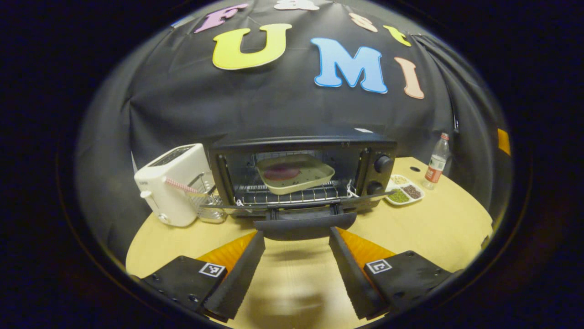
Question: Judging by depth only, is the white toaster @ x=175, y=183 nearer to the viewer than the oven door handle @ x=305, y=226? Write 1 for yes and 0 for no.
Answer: 0

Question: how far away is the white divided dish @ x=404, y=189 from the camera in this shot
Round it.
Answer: 36 cm

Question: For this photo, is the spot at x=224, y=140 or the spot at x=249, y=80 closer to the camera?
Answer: The spot at x=224, y=140

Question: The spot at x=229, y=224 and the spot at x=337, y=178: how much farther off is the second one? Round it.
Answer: 6 cm

